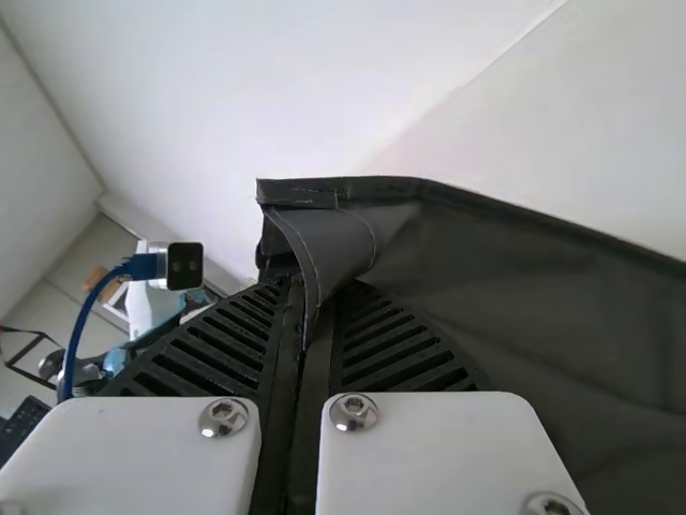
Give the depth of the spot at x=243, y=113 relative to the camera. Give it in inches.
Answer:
Depth: 37.4 in.
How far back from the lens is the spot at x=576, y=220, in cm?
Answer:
Looks like 59.2 cm.
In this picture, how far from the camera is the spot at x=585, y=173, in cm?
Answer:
51.9 cm, roughly.
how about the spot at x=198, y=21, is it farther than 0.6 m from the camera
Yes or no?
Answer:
yes
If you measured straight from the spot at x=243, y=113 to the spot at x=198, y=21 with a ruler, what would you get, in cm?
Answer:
I'd say 21.1 cm.
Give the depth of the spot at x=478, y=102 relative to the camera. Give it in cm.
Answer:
I'd estimate 52.8 cm.
